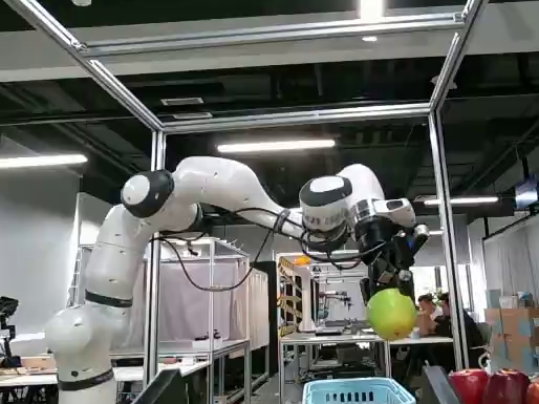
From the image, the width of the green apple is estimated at 0.083 m.
